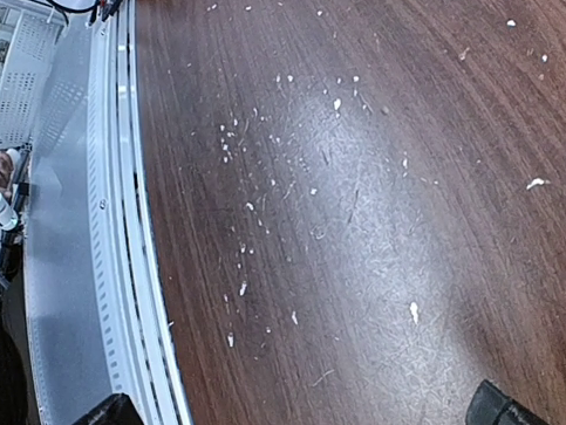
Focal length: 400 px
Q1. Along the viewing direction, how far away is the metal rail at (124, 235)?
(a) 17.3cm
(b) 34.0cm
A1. (b) 34.0cm

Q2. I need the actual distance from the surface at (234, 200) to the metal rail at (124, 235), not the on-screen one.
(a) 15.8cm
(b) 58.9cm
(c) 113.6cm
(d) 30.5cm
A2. (a) 15.8cm

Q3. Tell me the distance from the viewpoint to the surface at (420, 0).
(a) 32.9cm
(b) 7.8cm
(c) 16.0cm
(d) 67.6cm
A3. (c) 16.0cm

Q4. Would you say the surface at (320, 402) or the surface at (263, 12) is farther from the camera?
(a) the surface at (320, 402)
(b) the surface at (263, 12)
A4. (b) the surface at (263, 12)

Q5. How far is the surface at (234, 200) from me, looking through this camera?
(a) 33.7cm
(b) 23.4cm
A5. (b) 23.4cm

